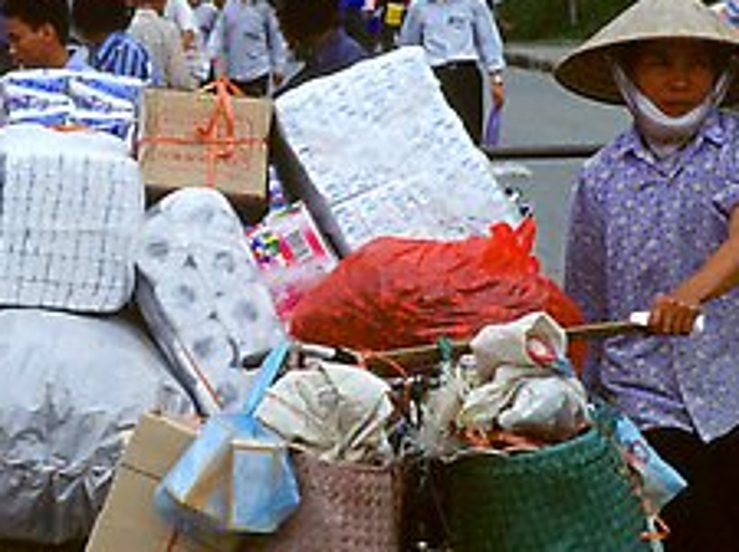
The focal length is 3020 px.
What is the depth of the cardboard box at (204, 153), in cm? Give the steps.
Endpoints: (137, 153), (270, 153)
Physical span ≈ 27.9 cm
Span in the image = 270 - 137 = 133 px
Depth = focal length × physical span / span in the image = 3020 × 27.9 / 133 = 633.5 cm
